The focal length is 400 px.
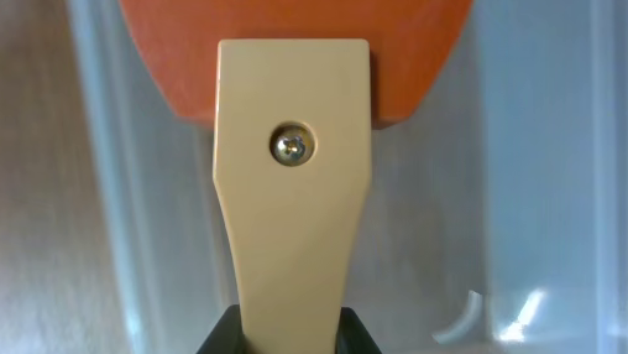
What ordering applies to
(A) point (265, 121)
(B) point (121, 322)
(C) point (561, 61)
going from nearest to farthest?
(A) point (265, 121)
(C) point (561, 61)
(B) point (121, 322)

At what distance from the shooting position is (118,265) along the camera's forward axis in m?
0.23

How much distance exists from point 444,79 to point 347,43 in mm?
175

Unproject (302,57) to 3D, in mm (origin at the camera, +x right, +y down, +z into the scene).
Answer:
(-2, -23, 79)

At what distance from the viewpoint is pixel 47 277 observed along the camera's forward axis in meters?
0.23

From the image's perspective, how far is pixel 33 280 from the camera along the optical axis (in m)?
0.23

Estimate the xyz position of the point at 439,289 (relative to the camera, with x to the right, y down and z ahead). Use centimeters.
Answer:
(7.6, 6.8, 25.0)

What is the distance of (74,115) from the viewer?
225 mm

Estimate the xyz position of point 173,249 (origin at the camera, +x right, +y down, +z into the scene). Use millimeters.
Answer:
(-85, 44, 236)

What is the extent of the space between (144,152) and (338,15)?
0.18m

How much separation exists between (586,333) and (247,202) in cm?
25.6

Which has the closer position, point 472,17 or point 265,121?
point 265,121

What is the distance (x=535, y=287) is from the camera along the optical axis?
0.782 ft

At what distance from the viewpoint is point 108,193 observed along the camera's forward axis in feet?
0.76

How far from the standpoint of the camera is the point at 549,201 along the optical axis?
0.751 feet

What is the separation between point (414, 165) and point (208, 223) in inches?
5.01

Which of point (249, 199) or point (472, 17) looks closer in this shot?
point (249, 199)

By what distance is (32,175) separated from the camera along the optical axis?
226 mm

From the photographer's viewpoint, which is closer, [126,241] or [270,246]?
[270,246]

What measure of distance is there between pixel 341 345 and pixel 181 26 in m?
0.07

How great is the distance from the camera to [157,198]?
23.2 cm

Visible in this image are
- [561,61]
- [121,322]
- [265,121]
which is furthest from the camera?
[121,322]

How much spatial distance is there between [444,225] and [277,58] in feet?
0.64
